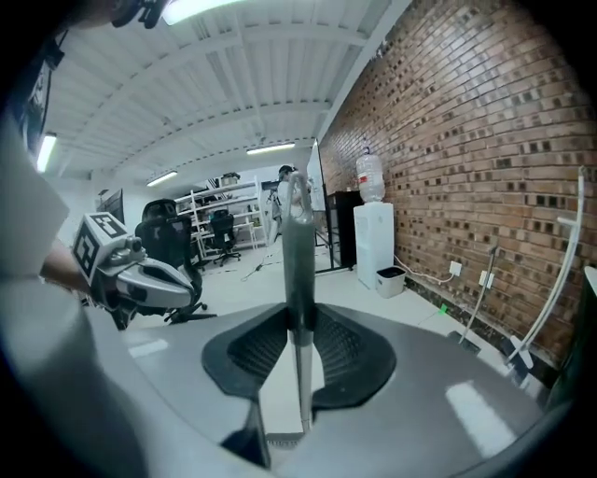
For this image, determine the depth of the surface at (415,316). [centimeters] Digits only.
81.7
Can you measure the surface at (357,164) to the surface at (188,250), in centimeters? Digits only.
172.4
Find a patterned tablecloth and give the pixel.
No patterned tablecloth in view.
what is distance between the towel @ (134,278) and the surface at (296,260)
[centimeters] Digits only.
Can't see any towel.
